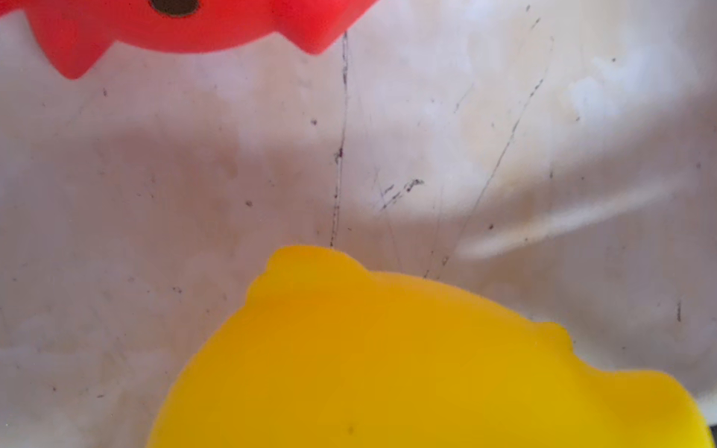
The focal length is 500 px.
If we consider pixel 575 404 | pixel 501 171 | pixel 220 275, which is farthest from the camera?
pixel 501 171

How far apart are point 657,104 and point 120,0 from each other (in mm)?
180

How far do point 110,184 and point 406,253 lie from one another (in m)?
0.09

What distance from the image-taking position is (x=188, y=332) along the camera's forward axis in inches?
5.67

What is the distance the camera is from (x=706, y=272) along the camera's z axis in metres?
0.19

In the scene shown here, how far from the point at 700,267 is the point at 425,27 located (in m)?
0.14

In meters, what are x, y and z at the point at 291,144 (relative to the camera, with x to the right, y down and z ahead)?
(-0.019, -0.021, 0.151)

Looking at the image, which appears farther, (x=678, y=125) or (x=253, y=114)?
(x=678, y=125)

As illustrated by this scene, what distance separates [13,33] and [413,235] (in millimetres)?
119

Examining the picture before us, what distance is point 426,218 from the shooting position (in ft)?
0.53

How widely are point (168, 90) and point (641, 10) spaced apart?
0.16 metres

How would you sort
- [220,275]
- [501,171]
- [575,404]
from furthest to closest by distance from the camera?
[501,171] → [220,275] → [575,404]

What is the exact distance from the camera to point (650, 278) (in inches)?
7.34

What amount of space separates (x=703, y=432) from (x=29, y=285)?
0.16 meters

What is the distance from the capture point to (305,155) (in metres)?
0.15

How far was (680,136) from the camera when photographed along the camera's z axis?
7.45 inches

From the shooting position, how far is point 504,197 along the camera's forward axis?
170mm

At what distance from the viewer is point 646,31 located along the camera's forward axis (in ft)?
0.60

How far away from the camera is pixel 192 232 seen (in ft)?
0.47

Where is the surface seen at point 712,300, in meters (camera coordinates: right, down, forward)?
(0.141, 0.029, 0.194)

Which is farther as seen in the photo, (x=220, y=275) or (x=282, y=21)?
(x=220, y=275)

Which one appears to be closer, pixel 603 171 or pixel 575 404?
pixel 575 404

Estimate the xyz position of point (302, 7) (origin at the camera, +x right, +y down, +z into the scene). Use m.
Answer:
(-0.010, -0.035, 0.091)
